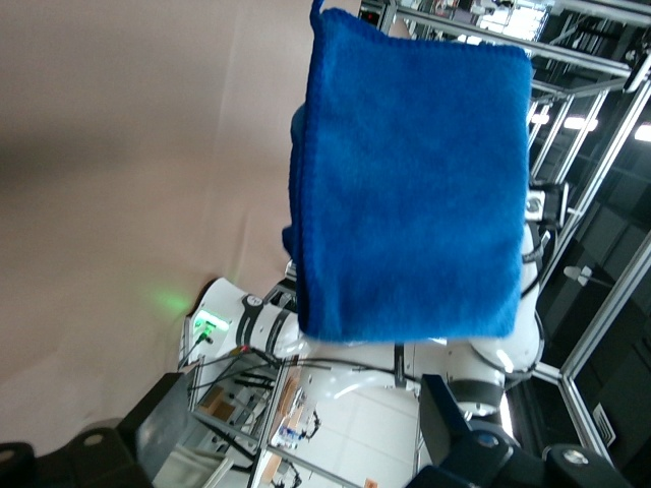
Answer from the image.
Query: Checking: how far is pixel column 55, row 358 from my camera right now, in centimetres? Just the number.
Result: 53.9
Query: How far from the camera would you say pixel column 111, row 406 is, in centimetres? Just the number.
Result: 71.7
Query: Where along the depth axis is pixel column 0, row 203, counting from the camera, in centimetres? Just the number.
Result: 39.3
